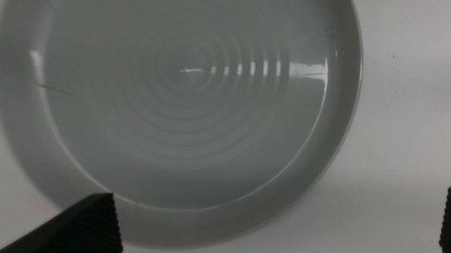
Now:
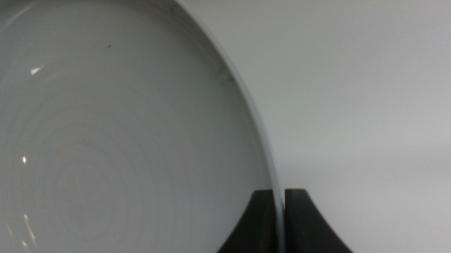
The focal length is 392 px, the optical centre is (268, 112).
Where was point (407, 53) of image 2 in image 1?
out of view
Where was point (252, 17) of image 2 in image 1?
out of view
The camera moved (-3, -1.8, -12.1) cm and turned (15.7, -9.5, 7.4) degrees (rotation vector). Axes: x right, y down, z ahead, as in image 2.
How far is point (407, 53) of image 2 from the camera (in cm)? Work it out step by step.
Same point in image 1: out of view, so can't triangulate
Depth ≈ 34.8 cm
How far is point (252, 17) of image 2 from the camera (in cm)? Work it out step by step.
Same point in image 1: out of view, so can't triangulate
Depth ≈ 39.8 cm
